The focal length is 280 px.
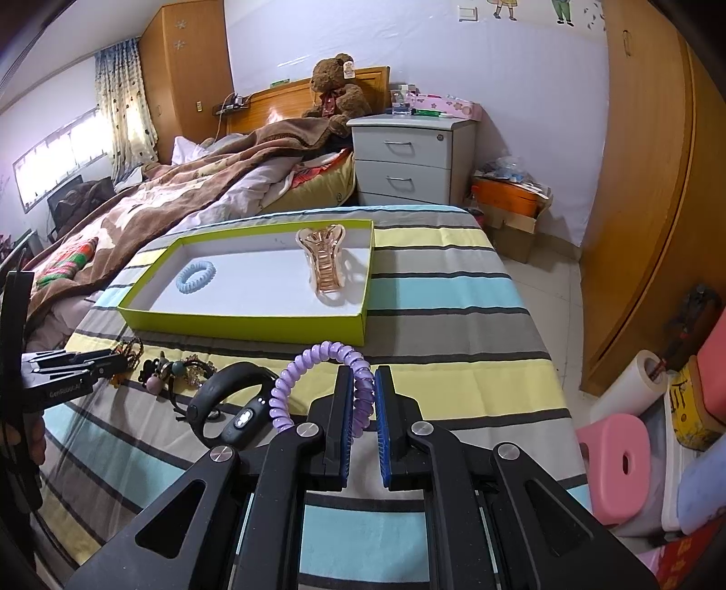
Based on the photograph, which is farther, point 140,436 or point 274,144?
point 274,144

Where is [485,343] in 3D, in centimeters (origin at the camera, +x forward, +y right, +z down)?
(20.1, 9.7, 3.0)

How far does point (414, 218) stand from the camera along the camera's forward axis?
36.0cm

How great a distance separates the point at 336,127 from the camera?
0.954 m

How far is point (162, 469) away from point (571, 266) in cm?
149.7

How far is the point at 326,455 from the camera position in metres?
0.073

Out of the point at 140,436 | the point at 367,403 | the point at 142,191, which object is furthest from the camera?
the point at 142,191

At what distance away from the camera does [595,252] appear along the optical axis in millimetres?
786

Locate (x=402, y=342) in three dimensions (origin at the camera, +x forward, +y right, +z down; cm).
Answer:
(21.1, 3.1, 2.9)

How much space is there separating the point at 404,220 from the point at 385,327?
0.191m

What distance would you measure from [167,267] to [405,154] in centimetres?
85.1

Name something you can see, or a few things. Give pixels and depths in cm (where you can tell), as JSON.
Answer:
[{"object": "purple spiral hair tie", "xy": [309, 359]}, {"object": "black wristband", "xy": [232, 409], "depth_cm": 17.6}, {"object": "pink stool", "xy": [617, 463]}, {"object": "grey nightstand", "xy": [409, 163], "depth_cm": 89.2}, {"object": "wooden wardrobe", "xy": [645, 204]}]

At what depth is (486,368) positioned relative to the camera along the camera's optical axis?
0.606 feet

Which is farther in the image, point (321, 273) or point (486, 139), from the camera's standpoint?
point (486, 139)

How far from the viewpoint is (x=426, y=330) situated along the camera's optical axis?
0.715 feet

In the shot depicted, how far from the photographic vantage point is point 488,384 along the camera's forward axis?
17.5 centimetres

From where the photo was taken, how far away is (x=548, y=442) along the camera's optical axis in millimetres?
135

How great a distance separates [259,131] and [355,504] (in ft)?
4.578
